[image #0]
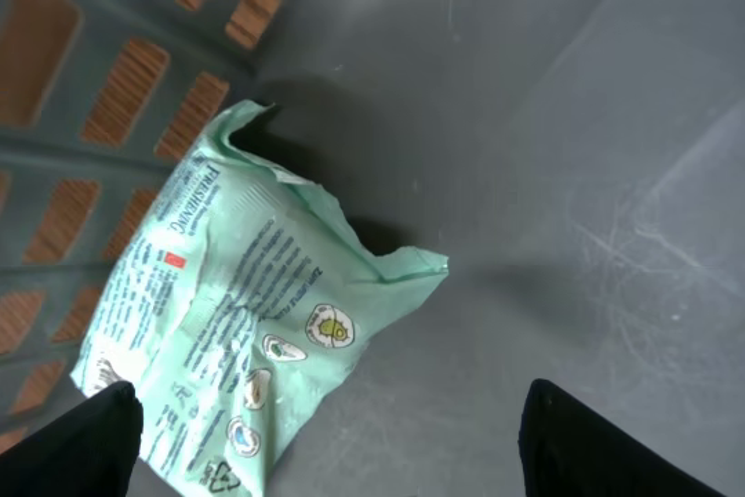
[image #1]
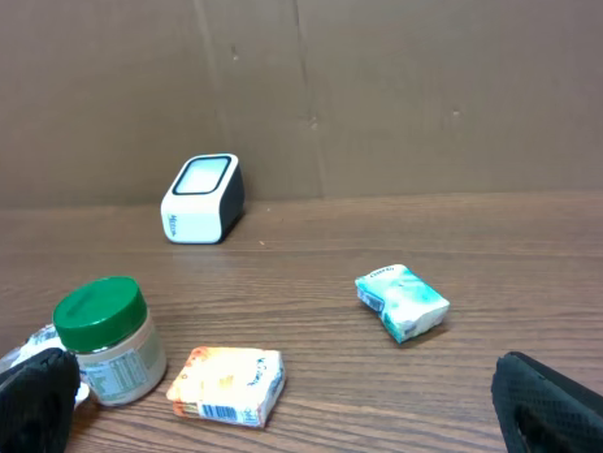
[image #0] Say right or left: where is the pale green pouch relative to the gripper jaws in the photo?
left

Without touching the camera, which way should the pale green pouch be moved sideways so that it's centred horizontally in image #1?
left

